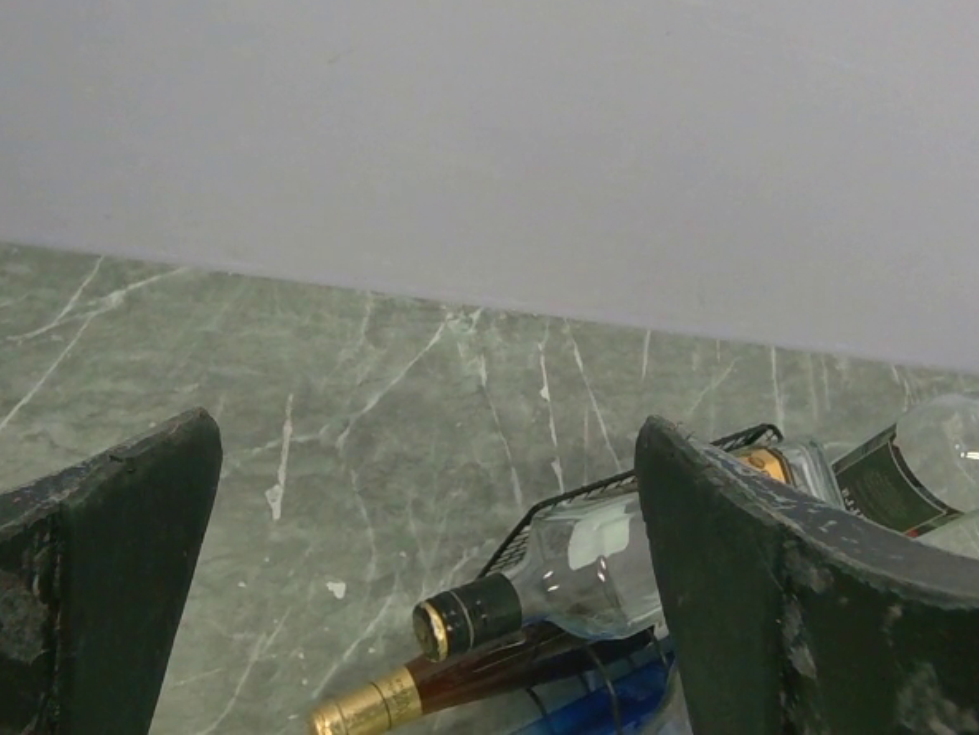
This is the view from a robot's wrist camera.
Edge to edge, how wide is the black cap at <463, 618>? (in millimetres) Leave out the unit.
27

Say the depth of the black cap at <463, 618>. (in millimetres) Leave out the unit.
330

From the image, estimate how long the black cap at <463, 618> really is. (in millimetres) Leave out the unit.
52

